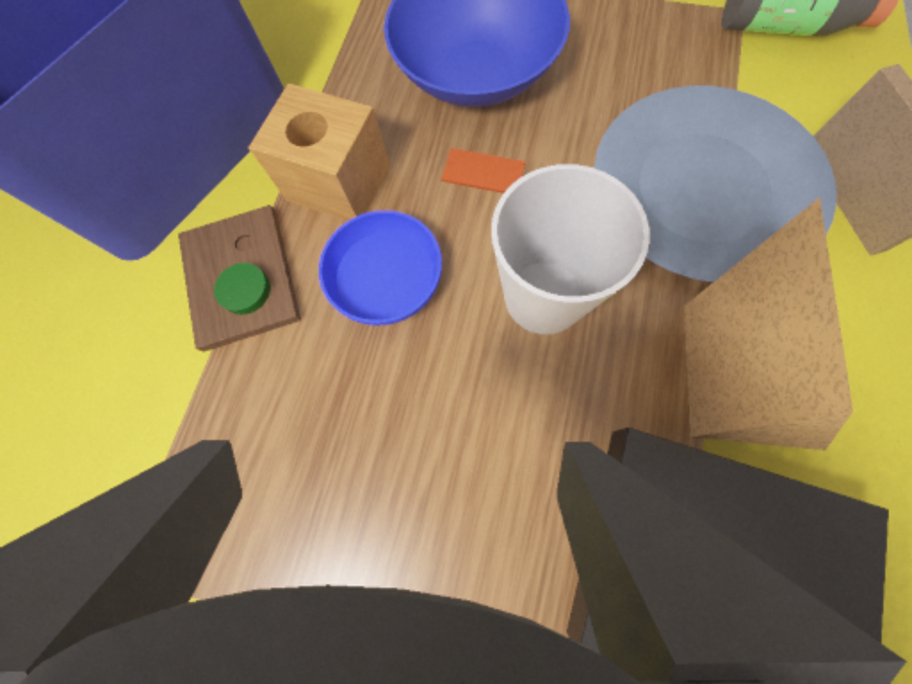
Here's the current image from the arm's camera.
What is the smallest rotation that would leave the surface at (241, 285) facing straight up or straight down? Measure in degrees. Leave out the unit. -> 0
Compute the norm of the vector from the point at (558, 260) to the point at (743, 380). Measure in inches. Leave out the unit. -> 6
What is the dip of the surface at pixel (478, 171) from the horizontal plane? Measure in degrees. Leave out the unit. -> 0
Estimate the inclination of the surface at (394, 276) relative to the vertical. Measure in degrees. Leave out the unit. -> 90
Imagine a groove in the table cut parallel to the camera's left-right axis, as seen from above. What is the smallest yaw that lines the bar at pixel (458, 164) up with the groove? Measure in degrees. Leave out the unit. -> 15
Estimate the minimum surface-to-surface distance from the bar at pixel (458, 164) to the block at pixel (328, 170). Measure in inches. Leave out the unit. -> 2
